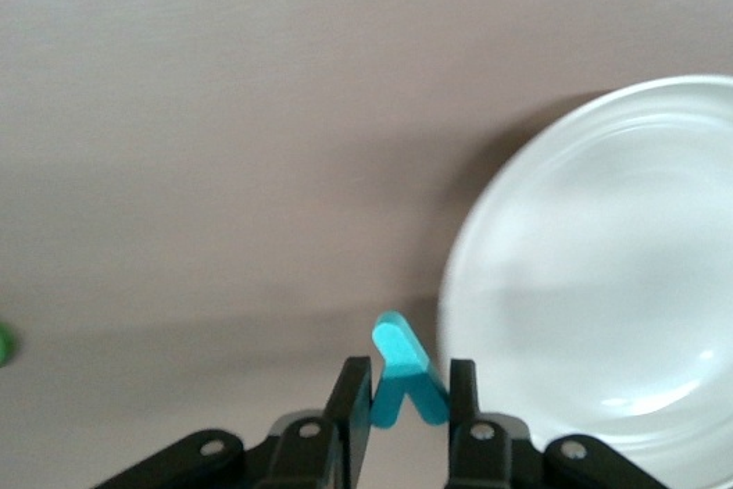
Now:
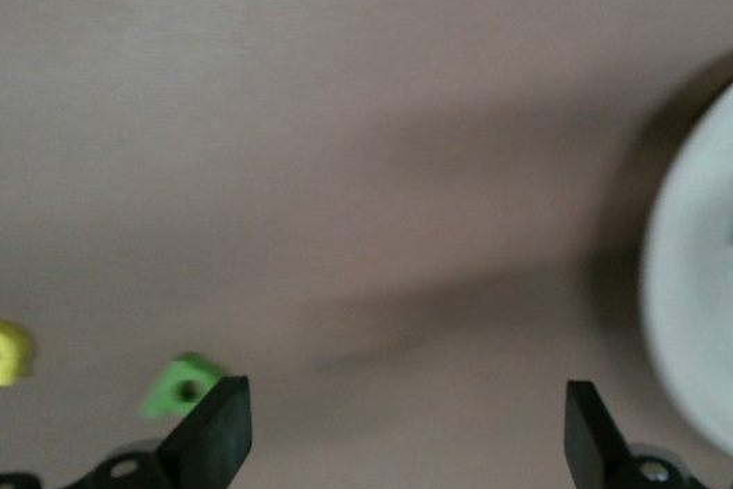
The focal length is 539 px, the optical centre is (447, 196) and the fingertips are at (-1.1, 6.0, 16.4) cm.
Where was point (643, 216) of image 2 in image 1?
[448, 247]
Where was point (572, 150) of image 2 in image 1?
[398, 173]
